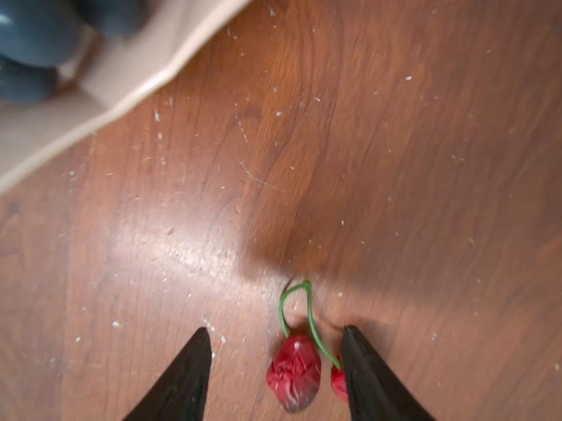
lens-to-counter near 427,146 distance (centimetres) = 10.5
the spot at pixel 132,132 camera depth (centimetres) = 11.0
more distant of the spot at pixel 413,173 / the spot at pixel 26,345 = spot at pixel 26,345
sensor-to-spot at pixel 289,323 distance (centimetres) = 13.0
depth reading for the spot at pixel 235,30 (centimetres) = 9.7
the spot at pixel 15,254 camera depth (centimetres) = 12.9
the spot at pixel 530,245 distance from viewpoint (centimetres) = 11.4
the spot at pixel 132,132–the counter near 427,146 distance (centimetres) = 13.5
